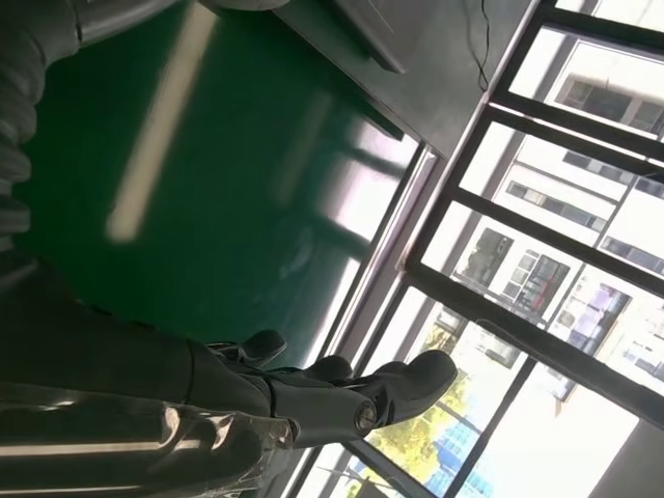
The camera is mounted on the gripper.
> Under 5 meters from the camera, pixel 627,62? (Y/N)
Y
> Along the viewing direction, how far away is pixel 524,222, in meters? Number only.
2.31
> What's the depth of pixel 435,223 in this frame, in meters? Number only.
2.45
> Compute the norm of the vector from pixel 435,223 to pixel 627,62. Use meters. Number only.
1.20
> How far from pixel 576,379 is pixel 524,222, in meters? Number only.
0.81
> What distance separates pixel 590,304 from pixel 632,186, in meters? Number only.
0.60
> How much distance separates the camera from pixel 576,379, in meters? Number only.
2.12
